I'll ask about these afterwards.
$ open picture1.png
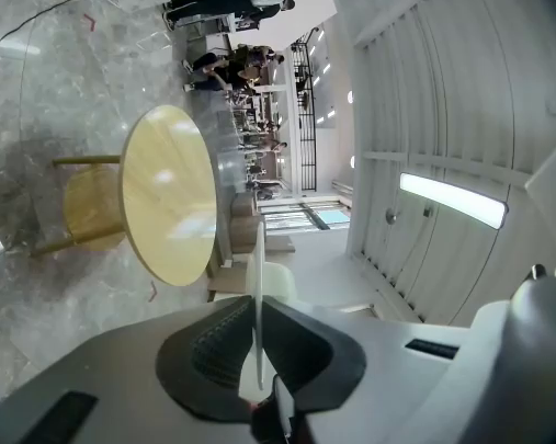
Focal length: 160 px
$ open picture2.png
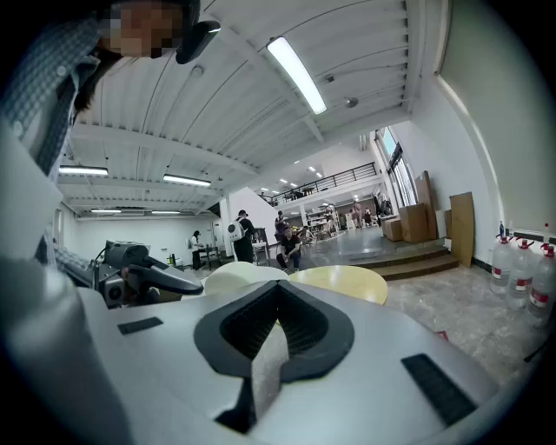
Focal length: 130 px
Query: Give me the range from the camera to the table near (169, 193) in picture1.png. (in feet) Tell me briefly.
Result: Approximately 1.2 feet.
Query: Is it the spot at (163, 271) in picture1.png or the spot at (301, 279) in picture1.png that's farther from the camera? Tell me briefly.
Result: My answer is the spot at (301, 279) in picture1.png.
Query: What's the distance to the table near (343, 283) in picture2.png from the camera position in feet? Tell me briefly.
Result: Its depth is about 1.9 feet.
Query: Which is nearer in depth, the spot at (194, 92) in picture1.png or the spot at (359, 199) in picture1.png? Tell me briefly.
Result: That would be the spot at (194, 92) in picture1.png.
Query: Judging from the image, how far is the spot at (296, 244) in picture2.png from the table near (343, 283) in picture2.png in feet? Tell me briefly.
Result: Straight line: 7.7 feet.
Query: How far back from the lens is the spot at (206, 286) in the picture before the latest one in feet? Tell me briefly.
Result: I'd estimate 7.2 feet.
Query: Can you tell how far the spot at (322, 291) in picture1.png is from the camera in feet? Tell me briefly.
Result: 7.9 feet, roughly.
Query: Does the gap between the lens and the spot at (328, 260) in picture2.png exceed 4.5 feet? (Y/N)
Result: Y
